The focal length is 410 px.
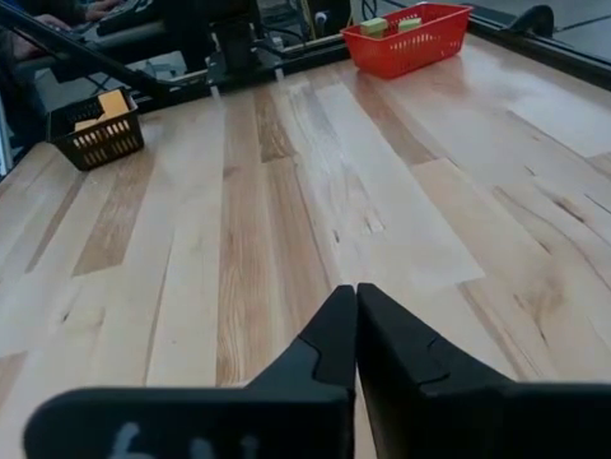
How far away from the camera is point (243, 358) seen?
0.815ft

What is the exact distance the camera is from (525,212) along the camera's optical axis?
0.969ft

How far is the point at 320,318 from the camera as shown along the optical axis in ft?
0.275

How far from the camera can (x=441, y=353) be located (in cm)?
6.8

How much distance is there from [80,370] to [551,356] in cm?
28.0

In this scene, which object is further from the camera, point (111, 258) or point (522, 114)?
point (522, 114)

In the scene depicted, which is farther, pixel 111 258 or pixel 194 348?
pixel 111 258

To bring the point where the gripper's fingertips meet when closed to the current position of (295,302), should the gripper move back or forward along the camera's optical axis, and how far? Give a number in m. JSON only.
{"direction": "forward", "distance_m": 0.167}

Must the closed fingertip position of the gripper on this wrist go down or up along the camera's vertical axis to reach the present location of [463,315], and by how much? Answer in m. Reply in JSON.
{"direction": "down", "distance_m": 0.031}

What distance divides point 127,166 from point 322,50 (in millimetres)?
369

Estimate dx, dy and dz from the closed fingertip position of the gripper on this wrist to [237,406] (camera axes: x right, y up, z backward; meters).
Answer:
(-0.019, 0.004, 0.074)

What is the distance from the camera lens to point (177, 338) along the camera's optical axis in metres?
0.274

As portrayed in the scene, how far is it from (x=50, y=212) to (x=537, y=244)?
484 millimetres

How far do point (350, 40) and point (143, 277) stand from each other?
0.446m

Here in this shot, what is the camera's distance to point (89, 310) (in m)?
0.316

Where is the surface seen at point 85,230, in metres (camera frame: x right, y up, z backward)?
(-0.220, -0.001, -0.418)

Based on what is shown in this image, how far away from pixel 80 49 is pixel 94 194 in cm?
27.8

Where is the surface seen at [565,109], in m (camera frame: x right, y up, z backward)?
(0.256, 0.118, -0.400)

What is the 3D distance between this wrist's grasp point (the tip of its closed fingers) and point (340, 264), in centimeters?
18.7

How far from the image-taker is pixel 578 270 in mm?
244

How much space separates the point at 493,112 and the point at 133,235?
1.248 feet

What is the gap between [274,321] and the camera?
26.6cm

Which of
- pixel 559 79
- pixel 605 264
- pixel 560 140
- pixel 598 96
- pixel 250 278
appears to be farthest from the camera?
pixel 559 79

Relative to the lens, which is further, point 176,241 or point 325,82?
point 325,82

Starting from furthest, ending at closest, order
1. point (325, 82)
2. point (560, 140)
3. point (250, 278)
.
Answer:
1. point (325, 82)
2. point (560, 140)
3. point (250, 278)

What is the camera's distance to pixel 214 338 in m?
0.267

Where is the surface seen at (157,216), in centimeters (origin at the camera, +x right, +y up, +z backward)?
(-14.5, 1.3, -40.9)
